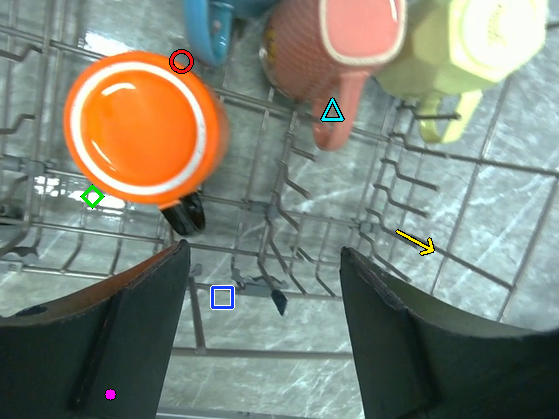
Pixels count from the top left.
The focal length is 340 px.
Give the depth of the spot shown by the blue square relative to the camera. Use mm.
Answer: approx. 362 mm
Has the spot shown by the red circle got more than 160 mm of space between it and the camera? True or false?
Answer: true
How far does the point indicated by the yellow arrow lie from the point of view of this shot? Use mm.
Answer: approx. 438 mm
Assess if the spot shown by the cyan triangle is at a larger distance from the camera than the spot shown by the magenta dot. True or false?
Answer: true
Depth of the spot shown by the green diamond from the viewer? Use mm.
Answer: approx. 297 mm
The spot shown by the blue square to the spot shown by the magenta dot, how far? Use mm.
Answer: approx. 284 mm
